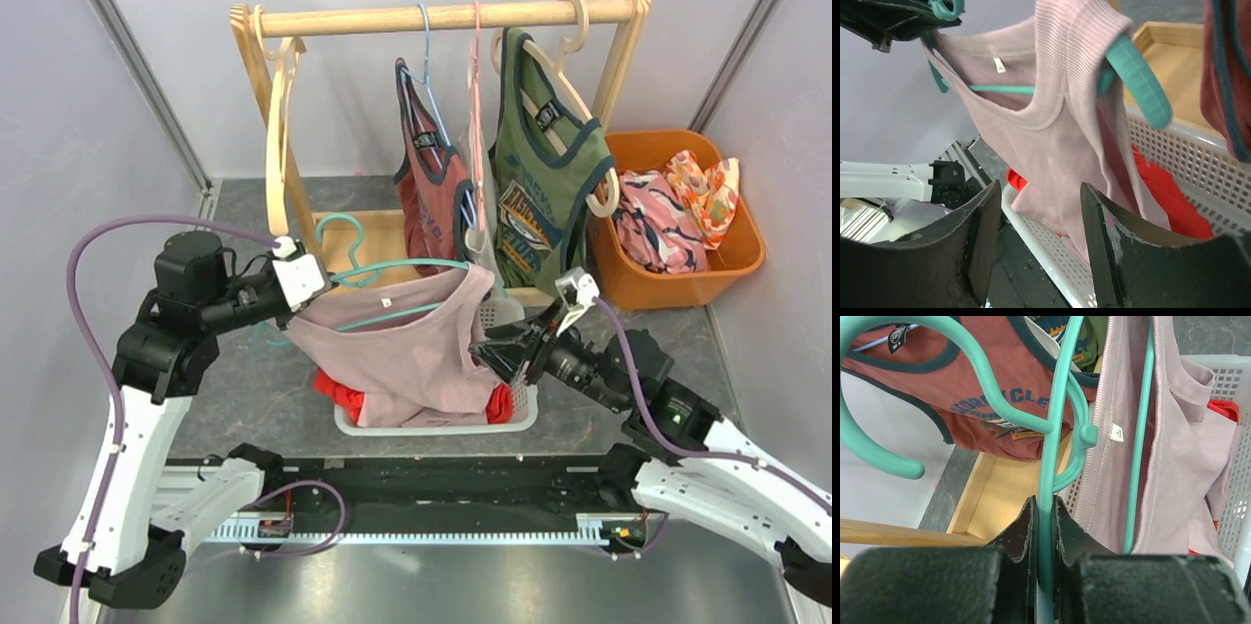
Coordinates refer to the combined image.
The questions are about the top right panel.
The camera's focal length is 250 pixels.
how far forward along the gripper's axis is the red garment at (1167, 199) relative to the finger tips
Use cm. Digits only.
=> 9.2
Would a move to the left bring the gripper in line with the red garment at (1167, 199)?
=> Nope.
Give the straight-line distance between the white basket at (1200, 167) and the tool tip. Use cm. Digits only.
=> 29.5
